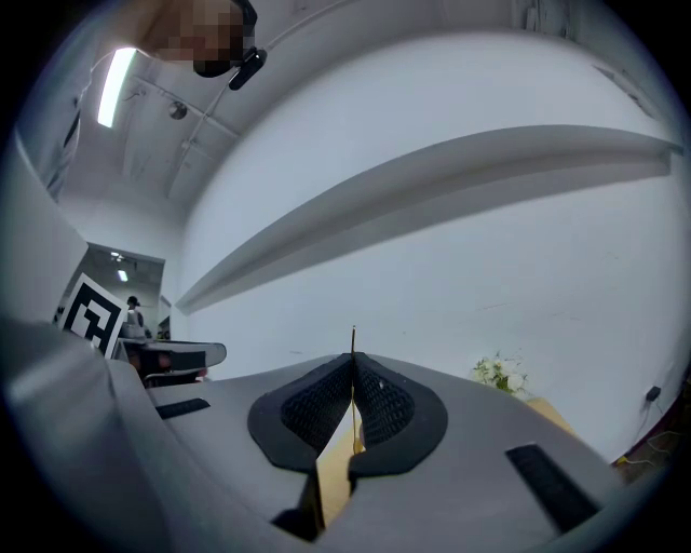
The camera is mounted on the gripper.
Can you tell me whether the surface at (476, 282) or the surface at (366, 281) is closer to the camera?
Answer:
The surface at (476, 282).
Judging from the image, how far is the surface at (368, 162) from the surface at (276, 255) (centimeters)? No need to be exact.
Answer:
Around 60 cm.
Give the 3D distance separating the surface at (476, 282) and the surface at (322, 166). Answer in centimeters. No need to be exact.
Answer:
Around 57 cm.
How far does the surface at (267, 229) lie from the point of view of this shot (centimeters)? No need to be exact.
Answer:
Around 58 cm.
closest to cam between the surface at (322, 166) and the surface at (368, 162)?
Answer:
The surface at (368, 162).
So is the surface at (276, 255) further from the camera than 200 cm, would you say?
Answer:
No.
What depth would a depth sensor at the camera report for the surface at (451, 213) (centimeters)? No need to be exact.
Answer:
Around 44 cm.
